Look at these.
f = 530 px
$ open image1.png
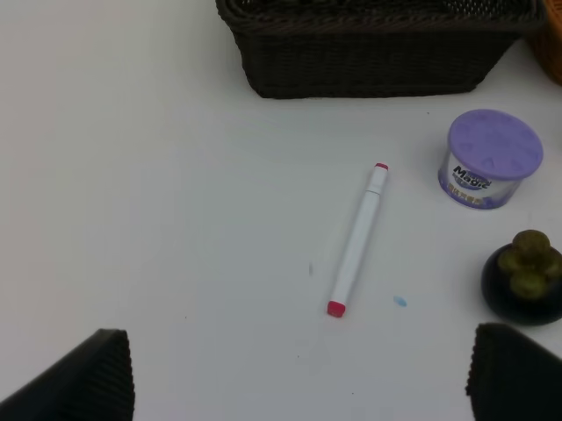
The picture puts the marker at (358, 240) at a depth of fifty-five centimetres.
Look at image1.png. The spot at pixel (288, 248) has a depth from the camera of fifty-five centimetres.
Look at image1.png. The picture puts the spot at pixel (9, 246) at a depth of fifty-four centimetres.
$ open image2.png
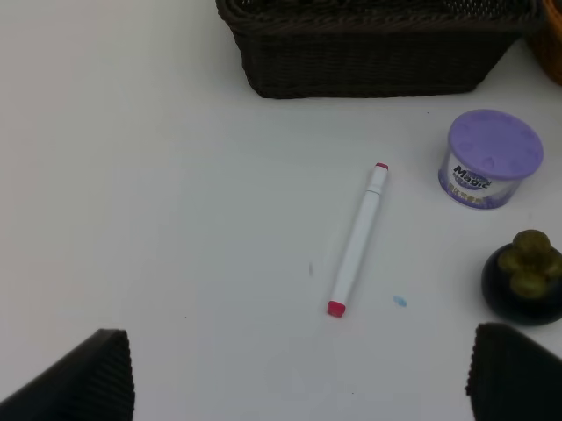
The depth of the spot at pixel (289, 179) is sixty-one centimetres.
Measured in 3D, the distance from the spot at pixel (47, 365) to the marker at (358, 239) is thirty-one centimetres.
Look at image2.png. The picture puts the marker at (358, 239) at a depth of fifty-five centimetres.
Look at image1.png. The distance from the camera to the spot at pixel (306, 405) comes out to forty-six centimetres.
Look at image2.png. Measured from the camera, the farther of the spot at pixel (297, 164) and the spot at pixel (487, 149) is the spot at pixel (297, 164).
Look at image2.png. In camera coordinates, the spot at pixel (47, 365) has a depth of forty-seven centimetres.
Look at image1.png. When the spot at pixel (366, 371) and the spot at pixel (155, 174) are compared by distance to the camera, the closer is the spot at pixel (366, 371).
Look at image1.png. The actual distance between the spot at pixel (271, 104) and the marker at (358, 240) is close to twenty-four centimetres.
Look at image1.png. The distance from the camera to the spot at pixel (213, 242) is fifty-five centimetres.
